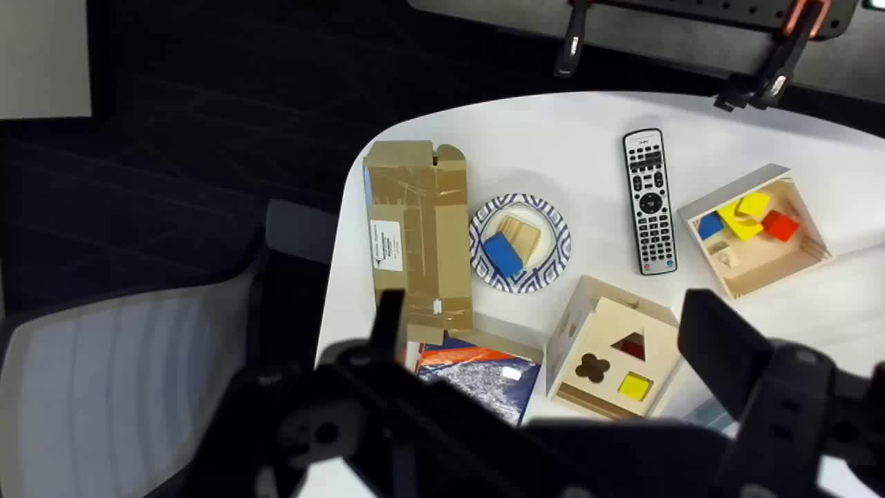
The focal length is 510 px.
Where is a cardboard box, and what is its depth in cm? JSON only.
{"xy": [422, 236], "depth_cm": 71.9}
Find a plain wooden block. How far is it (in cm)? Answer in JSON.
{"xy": [519, 237], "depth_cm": 75.4}
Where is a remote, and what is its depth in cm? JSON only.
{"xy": [650, 201], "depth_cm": 70.0}
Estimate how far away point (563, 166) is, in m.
0.725
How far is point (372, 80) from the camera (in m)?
1.548
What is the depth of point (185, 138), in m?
1.720
